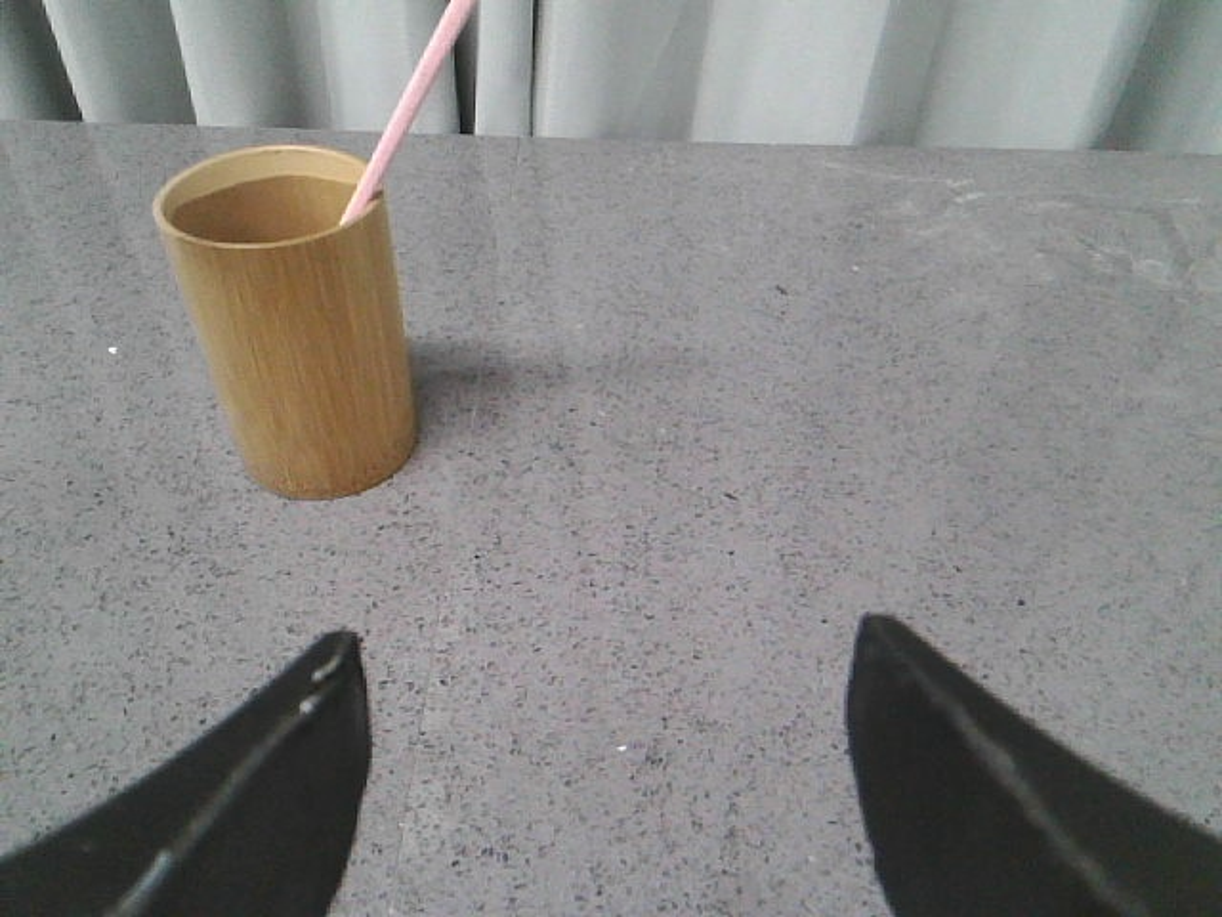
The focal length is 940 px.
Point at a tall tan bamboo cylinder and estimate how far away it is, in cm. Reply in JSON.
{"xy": [296, 325], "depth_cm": 34.8}
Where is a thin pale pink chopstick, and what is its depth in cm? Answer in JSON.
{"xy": [405, 113], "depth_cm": 33.3}
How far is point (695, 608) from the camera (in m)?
0.377
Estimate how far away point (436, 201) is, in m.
0.611
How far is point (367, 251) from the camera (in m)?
0.351
